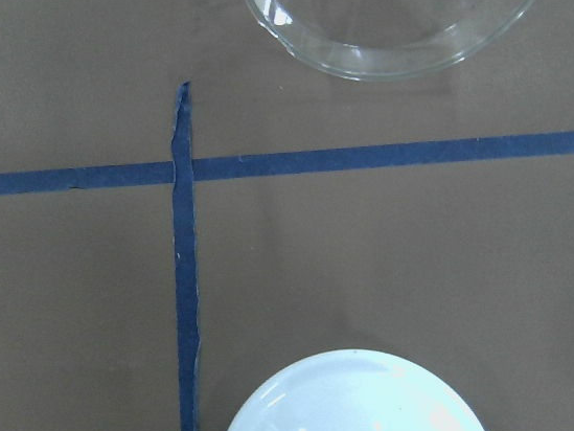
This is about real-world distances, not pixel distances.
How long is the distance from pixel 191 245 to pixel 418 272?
0.316 ft

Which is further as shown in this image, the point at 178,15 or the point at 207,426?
the point at 178,15

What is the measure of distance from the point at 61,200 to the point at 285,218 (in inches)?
3.87

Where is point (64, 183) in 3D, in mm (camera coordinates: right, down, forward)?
(-97, -14, 214)

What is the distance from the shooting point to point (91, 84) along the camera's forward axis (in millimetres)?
219

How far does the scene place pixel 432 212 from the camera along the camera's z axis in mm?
205

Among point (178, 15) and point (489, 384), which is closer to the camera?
point (489, 384)

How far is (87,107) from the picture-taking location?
0.22 metres

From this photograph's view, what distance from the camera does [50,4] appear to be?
8.86 inches

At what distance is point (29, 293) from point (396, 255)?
15.7cm

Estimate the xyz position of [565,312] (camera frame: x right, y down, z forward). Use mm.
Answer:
(115, 40, 199)

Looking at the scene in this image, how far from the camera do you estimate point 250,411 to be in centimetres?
18.6

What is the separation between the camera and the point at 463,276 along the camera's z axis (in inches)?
7.95

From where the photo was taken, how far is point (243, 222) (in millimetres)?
208

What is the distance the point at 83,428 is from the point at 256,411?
2.93 inches

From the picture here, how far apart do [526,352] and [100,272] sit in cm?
18.0

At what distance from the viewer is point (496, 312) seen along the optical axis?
200 millimetres

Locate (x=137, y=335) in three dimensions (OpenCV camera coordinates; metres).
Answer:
(-0.063, 0.050, 0.205)

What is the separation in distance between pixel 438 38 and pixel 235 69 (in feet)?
0.30

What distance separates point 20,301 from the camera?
208 millimetres
